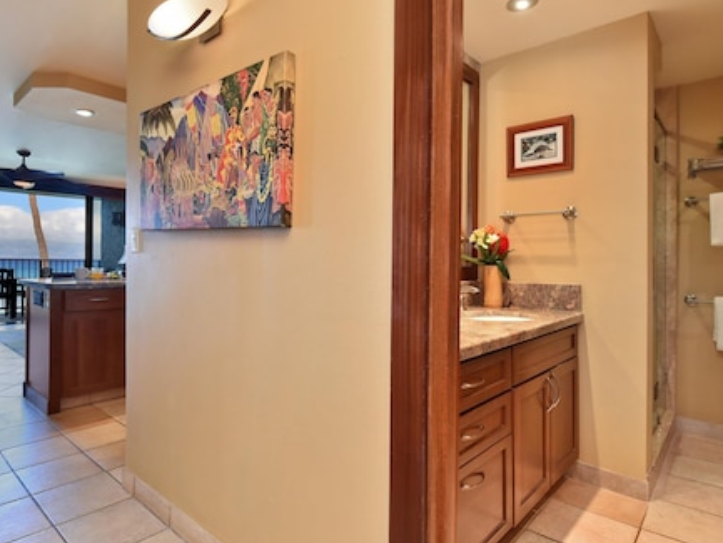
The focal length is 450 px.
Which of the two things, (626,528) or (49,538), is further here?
(626,528)

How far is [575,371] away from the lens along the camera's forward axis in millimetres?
2443

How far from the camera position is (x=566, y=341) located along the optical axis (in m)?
2.31

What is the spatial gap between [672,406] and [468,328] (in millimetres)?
2352

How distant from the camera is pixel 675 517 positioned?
7.15ft

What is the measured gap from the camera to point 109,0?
210 cm

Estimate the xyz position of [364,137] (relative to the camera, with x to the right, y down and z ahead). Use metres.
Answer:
(0.00, -0.34, 1.14)

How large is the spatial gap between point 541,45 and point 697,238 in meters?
1.73

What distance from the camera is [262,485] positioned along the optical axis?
4.65 feet

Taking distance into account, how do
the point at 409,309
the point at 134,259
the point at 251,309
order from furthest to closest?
the point at 134,259 > the point at 251,309 > the point at 409,309

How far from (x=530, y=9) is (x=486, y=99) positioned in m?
0.58

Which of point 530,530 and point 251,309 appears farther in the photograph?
point 530,530

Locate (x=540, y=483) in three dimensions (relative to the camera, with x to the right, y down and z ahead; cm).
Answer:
(72, 88, 200)

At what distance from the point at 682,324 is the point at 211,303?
3.19 metres

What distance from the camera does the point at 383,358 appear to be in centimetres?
112

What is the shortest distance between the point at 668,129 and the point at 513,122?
1337mm

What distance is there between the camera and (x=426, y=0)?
101 centimetres

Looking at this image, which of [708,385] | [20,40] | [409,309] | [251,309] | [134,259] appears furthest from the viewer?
[708,385]

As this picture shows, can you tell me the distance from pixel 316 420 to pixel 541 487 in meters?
1.24

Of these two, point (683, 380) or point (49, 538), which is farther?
point (683, 380)

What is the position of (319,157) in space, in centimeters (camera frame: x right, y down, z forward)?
(-12, -32, 123)

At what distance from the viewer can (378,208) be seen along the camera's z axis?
3.67ft

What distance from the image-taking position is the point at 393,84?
108 cm
